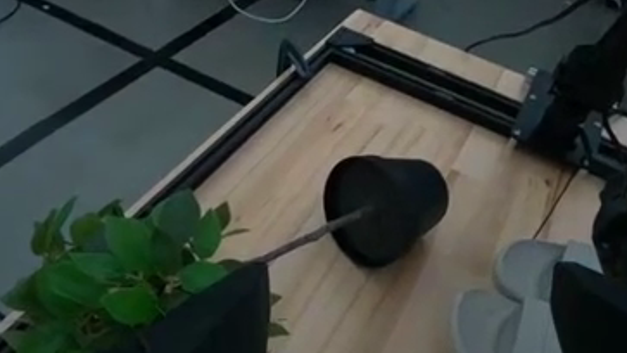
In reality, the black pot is 14 cm wide.
